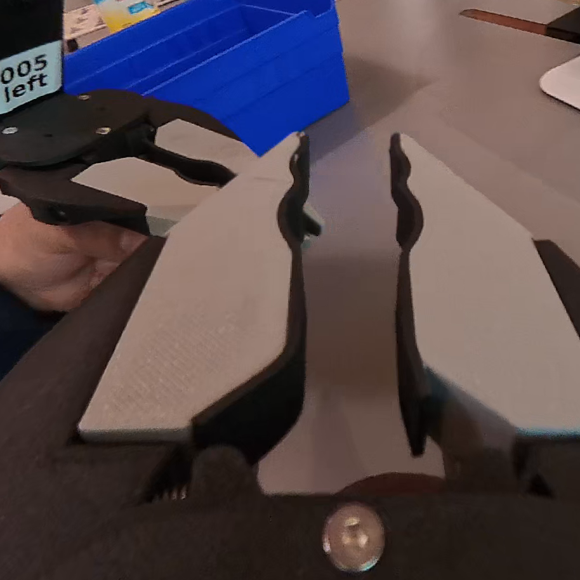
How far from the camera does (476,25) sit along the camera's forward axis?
1.625 ft

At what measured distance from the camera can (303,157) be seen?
0.119 m

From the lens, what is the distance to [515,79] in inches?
15.75

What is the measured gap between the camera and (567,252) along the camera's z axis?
27.1 centimetres

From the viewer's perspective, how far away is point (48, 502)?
0.216 feet

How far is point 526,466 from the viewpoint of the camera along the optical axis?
0.213ft

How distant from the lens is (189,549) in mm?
57

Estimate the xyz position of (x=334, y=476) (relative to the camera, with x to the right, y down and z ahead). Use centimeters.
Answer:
(2.2, 7.6, 24.5)

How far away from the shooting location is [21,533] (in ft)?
0.210

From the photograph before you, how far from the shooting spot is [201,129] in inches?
9.67

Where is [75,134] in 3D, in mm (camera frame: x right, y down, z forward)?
(-95, -74, 236)
